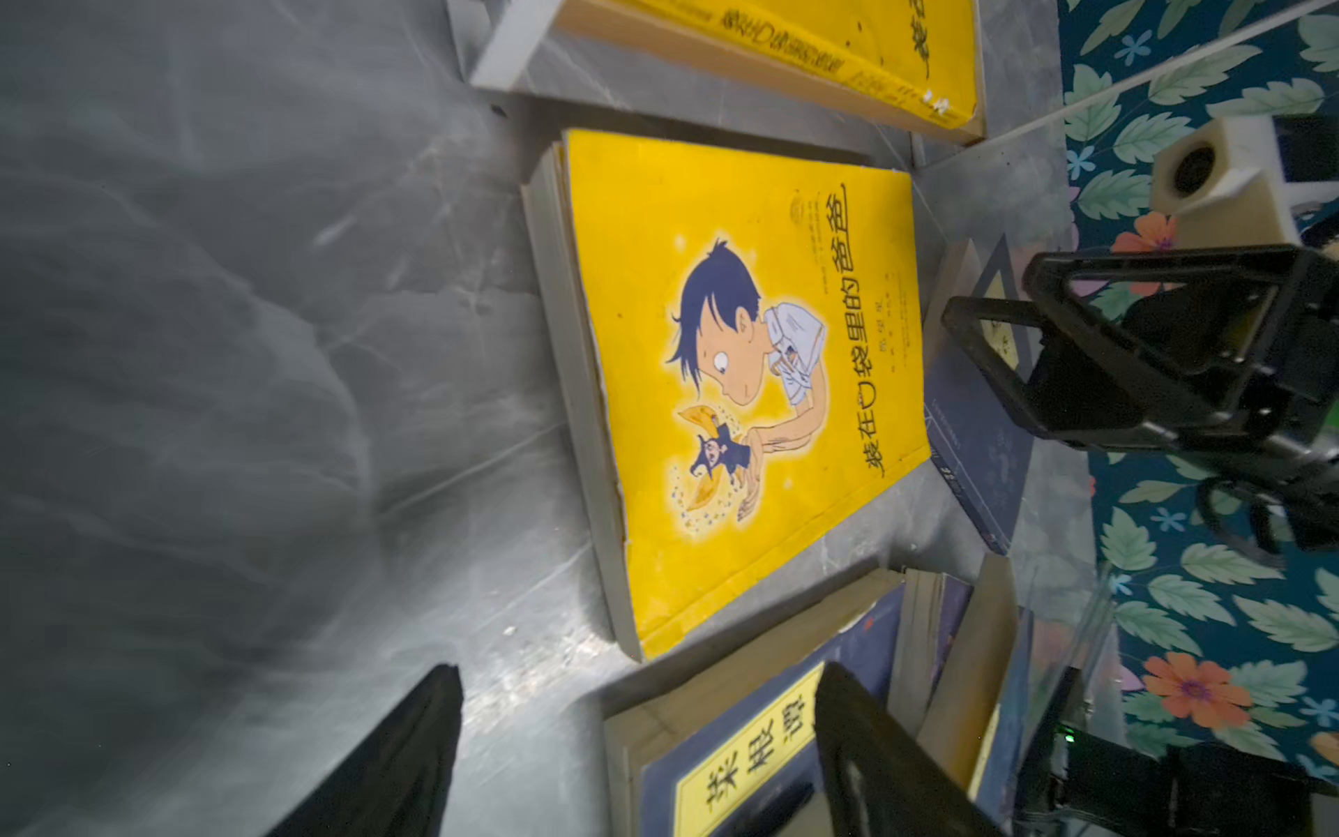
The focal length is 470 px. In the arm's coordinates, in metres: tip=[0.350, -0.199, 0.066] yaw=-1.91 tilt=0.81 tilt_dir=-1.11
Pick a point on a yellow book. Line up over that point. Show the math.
Yellow book: at (895, 50)
Going straight down, the gripper lands at: (526, 620)
Error right in the image ≈ 0.116 m
Error up in the image ≈ 0.186 m
Image right, in the arm's axes = (cos(yaw), sin(yaw)) = (cos(-1.91), sin(-1.91)) = (-0.333, -0.943)
Image up, in the arm's axes = (-sin(yaw), cos(yaw)) = (0.943, -0.333)
Move = error right × image right + error up × image up = 0.116 × (-0.333, -0.943) + 0.186 × (0.943, -0.333) = (0.137, -0.171) m
Goal = tip + move = (0.350, -0.199) + (0.137, -0.171) = (0.487, -0.370) m
Length of the move = √(0.137² + (-0.171)²) = 0.219 m
Lined up to begin with (within 0.02 m)? 0.219 ≥ 0.02, so no
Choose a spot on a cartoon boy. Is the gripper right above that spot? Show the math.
Cartoon boy: at (736, 344)
Going straight down, the gripper lands at: (526, 620)
Error right in the image ≈ 0.063 m
Error up in the image ≈ 0.080 m
Image right, in the arm's axes = (cos(yaw), sin(yaw)) = (cos(-1.91), sin(-1.91)) = (-0.333, -0.943)
Image up, in the arm's axes = (-sin(yaw), cos(yaw)) = (0.943, -0.333)
Move = error right × image right + error up × image up = 0.063 × (-0.333, -0.943) + 0.080 × (0.943, -0.333) = (0.054, -0.086) m
Goal = tip + move = (0.350, -0.199) + (0.054, -0.086) = (0.404, -0.285) m
Length of the move = √(0.054² + (-0.086)²) = 0.102 m
Lined up (within 0.02 m)? 0.102 ≥ 0.02, so no
